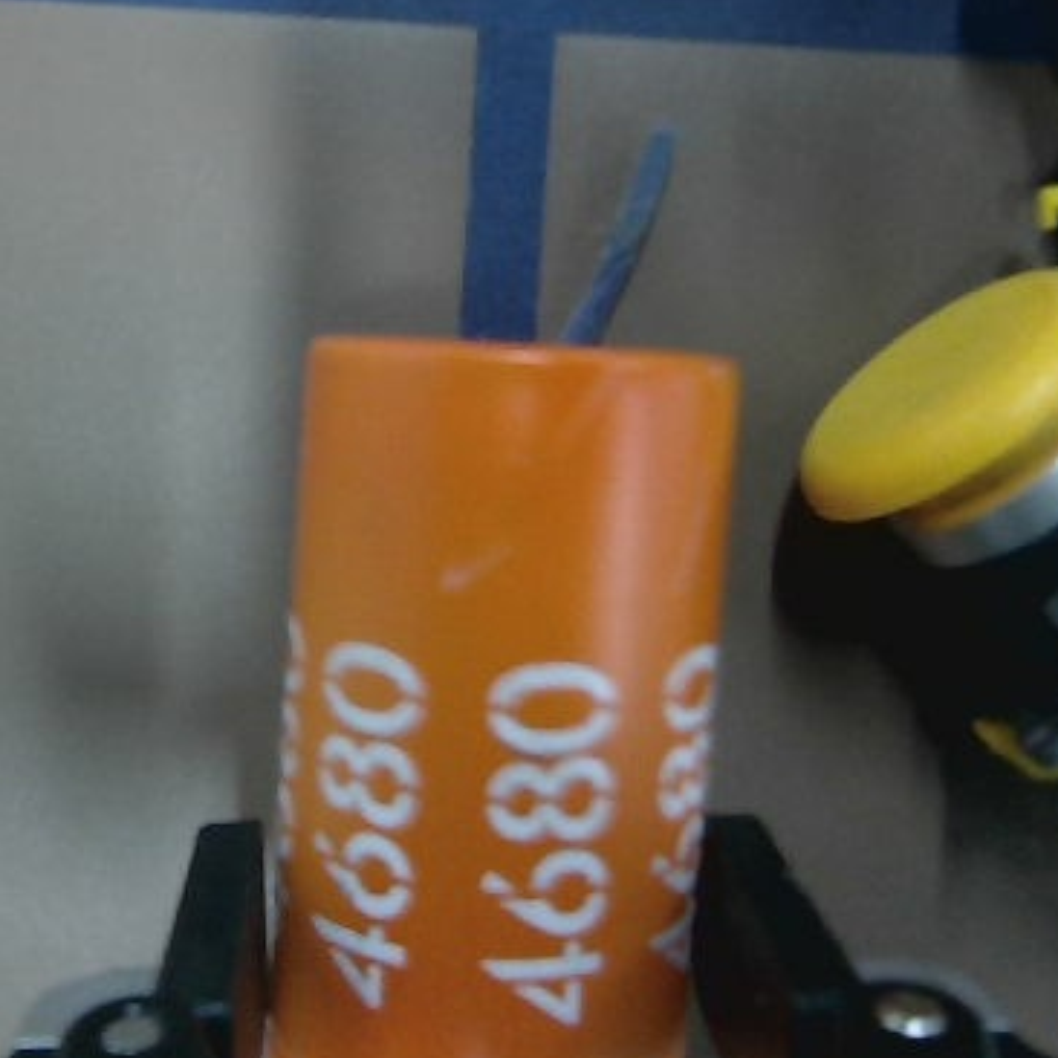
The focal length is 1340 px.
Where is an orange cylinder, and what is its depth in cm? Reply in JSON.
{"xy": [513, 507], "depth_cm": 11.2}
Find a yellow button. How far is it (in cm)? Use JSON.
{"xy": [975, 385], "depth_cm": 13.8}
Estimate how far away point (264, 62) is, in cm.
17.1
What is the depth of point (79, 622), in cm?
17.4
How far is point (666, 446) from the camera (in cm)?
11.5
